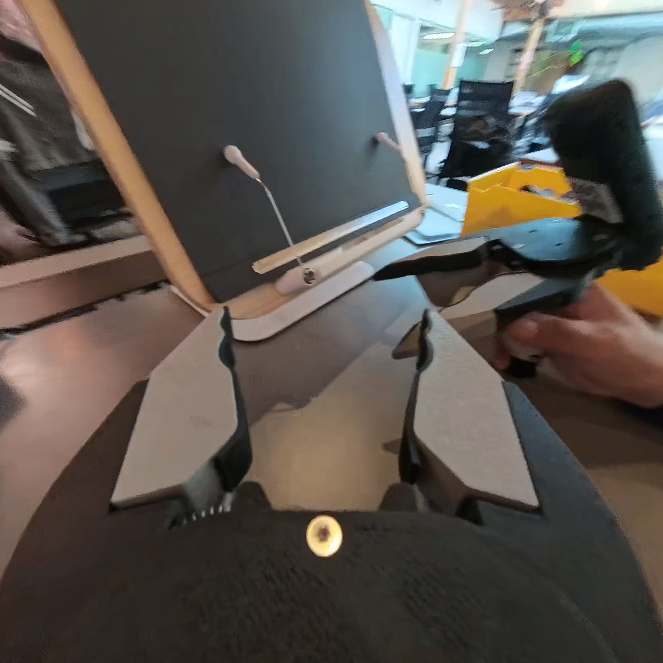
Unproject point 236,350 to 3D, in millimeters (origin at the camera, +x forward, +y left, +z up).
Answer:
(279, 92, -17)

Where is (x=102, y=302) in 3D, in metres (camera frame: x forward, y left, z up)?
(0.331, 0.264, 0.034)

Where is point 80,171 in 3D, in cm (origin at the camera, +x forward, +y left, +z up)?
(130.6, 113.8, 72.9)

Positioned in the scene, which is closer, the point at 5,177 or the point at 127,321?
the point at 127,321

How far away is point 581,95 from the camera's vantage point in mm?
154

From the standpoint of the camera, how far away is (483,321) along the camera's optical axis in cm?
17.6

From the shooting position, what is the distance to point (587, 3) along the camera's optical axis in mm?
4477

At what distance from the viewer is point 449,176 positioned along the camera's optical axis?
6.711ft

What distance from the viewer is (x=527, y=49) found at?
5010mm

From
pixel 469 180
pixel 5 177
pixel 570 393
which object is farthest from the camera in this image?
pixel 5 177

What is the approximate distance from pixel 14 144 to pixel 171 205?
1.555m

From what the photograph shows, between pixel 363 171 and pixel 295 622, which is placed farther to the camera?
pixel 363 171

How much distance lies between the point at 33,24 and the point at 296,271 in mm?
161

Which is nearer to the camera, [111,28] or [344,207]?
[111,28]

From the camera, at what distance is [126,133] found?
0.149 m

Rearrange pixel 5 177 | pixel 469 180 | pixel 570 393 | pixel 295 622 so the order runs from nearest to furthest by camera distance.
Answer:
pixel 295 622
pixel 570 393
pixel 469 180
pixel 5 177

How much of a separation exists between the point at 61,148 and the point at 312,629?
1.748 meters

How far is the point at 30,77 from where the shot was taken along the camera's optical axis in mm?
1037

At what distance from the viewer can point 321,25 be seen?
252mm

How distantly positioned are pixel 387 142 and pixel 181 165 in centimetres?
22.0

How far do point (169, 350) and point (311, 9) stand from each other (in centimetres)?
32.0

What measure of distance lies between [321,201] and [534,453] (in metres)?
0.227

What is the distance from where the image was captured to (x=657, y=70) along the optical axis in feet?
13.853
